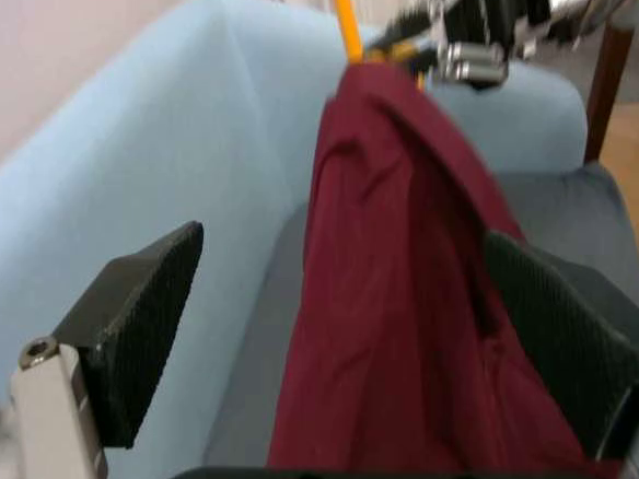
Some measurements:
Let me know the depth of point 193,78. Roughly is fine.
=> Approximately 58 centimeters
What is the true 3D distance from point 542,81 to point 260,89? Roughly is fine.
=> Approximately 49 centimeters
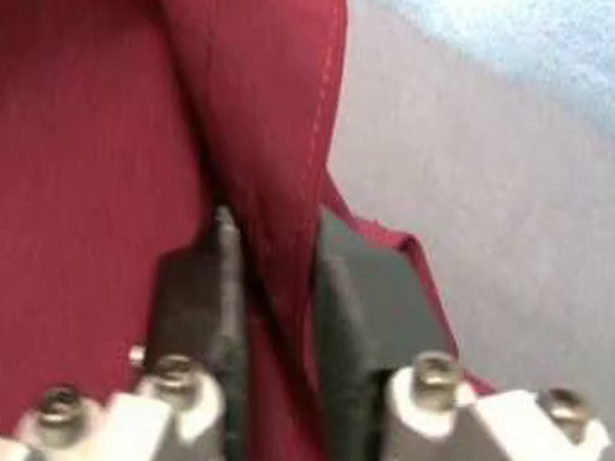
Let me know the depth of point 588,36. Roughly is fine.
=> Approximately 41 centimeters
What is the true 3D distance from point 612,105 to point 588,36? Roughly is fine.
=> Approximately 4 centimeters
